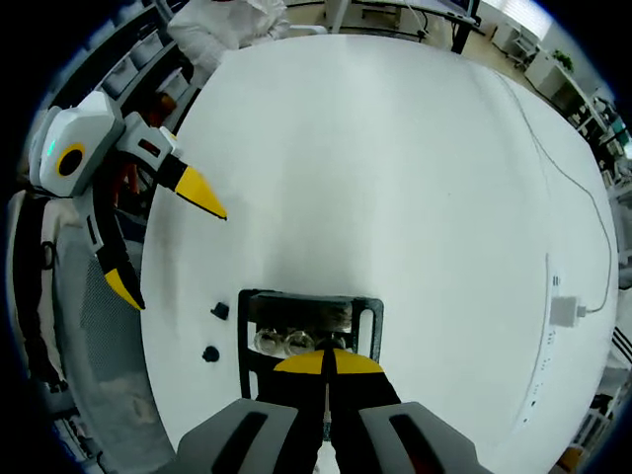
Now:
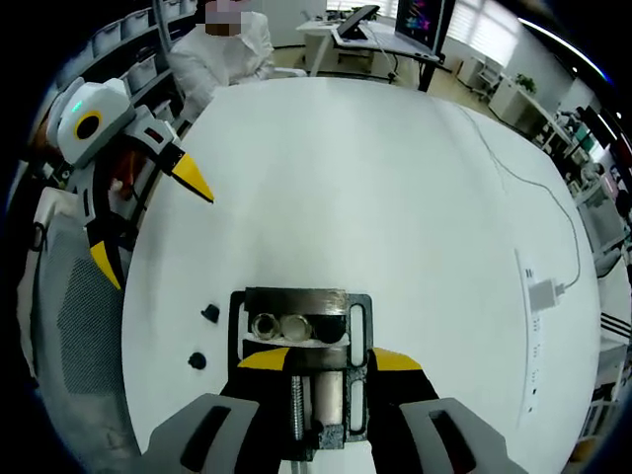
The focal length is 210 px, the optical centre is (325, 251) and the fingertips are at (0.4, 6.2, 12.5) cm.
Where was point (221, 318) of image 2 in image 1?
[230, 315]
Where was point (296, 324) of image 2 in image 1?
[299, 339]
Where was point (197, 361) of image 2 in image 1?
[210, 356]
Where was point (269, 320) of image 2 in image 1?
[271, 336]
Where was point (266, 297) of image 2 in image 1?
[272, 310]
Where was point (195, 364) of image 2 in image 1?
[209, 359]
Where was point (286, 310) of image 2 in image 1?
[291, 325]
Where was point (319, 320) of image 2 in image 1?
[323, 337]
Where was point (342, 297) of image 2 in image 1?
[347, 314]
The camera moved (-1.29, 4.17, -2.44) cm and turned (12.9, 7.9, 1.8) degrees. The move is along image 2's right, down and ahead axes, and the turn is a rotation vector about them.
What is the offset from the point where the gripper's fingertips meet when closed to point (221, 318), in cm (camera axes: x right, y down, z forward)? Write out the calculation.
Match in image 1: (230, 315)
Lens distortion: large, but it mostly cancels out here
With the camera's turn undone = (230, 315) rotated by (-12.9, -7.9, -1.8) degrees = (183, 384)
Shift in y = 384 - 318 = 66 px
Pixels from centre = 384 - 251 = 133 px
Depth = (focal length * move down - pixels from centre * move ahead) / shift = (210 * 4.17 - 133 * (-2.44)) / 66 = (875.7 - (-324.52)) / 66 = 1200.22 / 66 = 18.2 cm
Right of the camera: about -10.3 cm
Down from the camera: about 6.7 cm
Offset = (right, down, depth) - fingertips = (-10.3, 6.7, 18.2) - (0.4, 6.2, 12.5) = (-10.7, 0.5, 5.7) cm
Would closing now pinch that exact spot? no
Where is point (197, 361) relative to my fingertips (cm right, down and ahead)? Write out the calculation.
Match in image 1: (210, 356)
Lens distortion: large, but it mostly cancels out here
With the camera's turn undone = (210, 356) rotated by (-12.9, -7.9, -1.8) degrees = (149, 445)
Shift in y = 445 - 361 = 84 px
Pixels from centre = 445 - 251 = 194 px
Depth = (focal length * move down - pixels from centre * move ahead) / shift = (210 * 4.17 - 194 * (-2.44)) / 84 = (875.7 - (-473.36)) / 84 = 1349.06 / 84 = 16.1 cm
Right of the camera: about -13.0 cm
Down from the camera: about 11.2 cm
Offset = (right, down, depth) - fingertips = (-13.0, 11.2, 16.1) - (0.4, 6.2, 12.5) = (-13.4, 5.0, 3.6) cm
Would closing now pinch that exact spot? no
